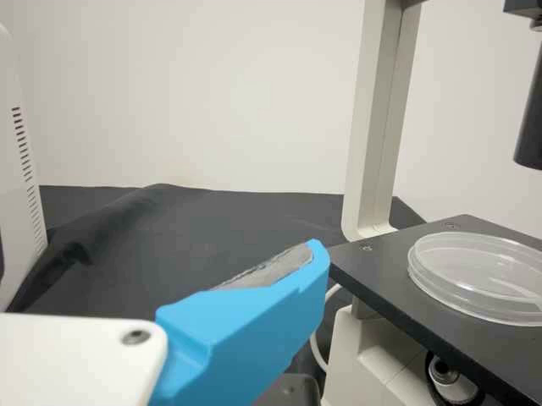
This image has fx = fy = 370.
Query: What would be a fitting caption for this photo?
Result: A blue gripper finger reaches toward a microscope with a clear dish on its stage.
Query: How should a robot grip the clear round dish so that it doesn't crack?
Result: Gently, by its rim
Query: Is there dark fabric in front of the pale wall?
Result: Yes, dark fabric is spread out in front of the wall.
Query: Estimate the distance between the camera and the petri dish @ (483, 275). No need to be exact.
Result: Around 23 cm.
